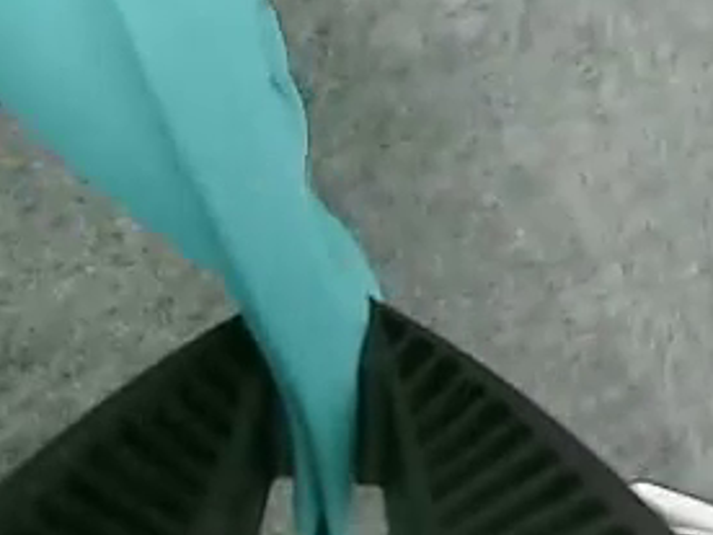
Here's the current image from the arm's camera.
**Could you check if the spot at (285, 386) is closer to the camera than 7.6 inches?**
Yes.

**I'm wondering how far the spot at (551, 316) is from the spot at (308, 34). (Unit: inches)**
Approximately 5.0 inches.

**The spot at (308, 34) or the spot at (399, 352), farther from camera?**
The spot at (308, 34).

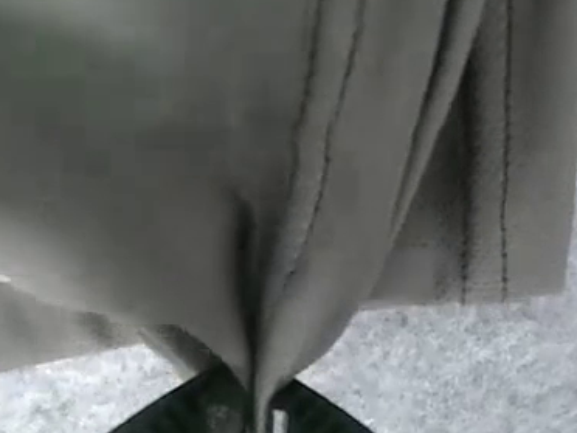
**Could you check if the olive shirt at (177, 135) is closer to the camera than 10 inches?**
Yes.

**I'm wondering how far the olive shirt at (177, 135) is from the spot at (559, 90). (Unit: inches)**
Approximately 2.5 inches.

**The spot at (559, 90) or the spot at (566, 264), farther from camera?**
The spot at (566, 264).

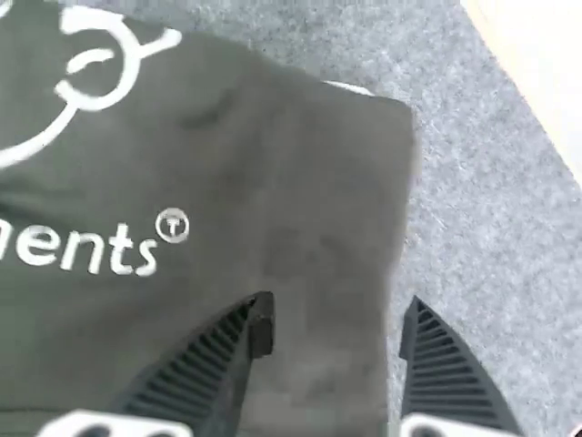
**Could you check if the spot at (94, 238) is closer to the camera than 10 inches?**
Yes.

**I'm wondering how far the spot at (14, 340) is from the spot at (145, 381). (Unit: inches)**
Approximately 2.7 inches.

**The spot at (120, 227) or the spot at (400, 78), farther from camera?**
The spot at (400, 78).

